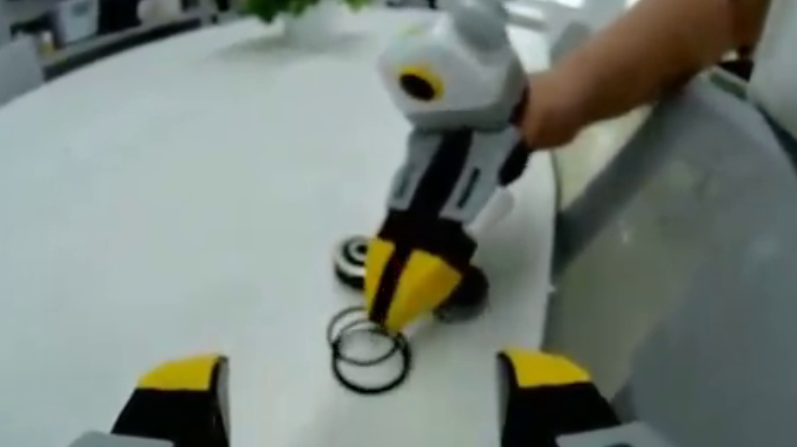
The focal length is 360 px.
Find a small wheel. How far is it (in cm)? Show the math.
Location: (350, 255)
Edge pixels: (347, 286), (352, 238)
Size in the image = sqrt((352 - 347)^2 + (286 - 238)^2) = 48 px
True size ≈ 3.4 cm
Depth = focal length * true size / size in the image = 360 * 3.4 / 48 = 25.5 cm
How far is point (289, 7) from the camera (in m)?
0.78
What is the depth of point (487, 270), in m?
0.26
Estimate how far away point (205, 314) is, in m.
0.22
